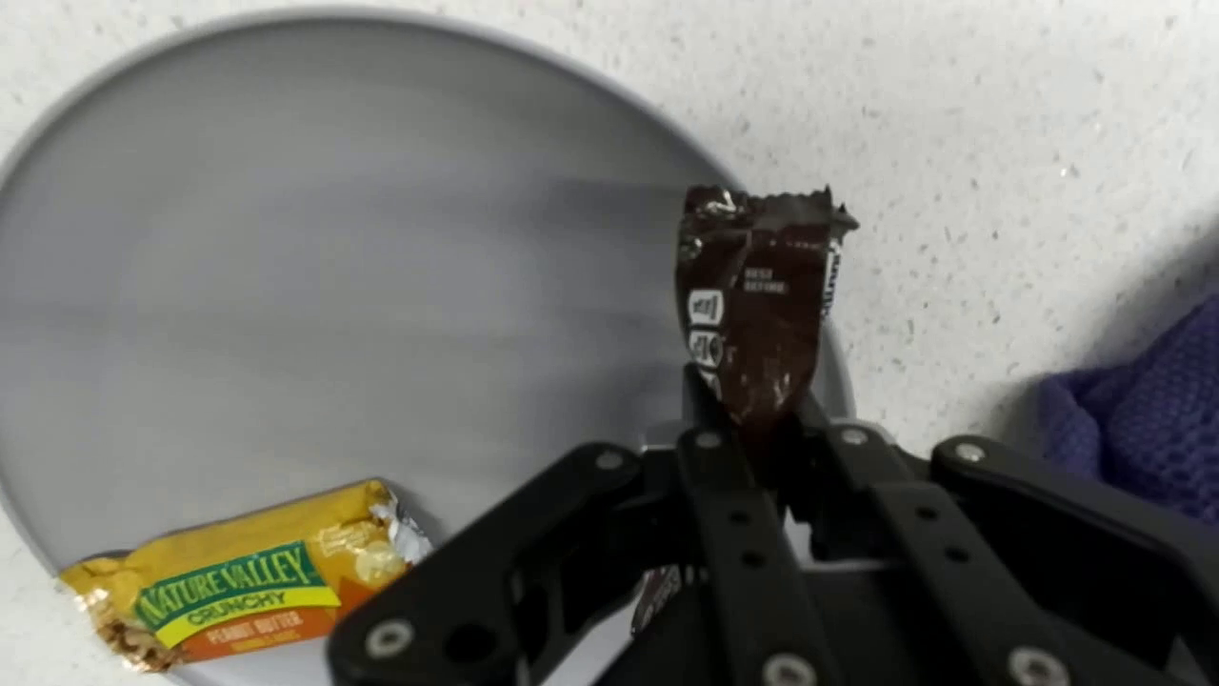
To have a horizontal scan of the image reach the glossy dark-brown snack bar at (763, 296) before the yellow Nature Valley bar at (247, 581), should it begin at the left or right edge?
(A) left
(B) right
(B)

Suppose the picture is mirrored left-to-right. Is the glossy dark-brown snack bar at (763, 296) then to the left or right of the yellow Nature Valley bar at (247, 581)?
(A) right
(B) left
(B)

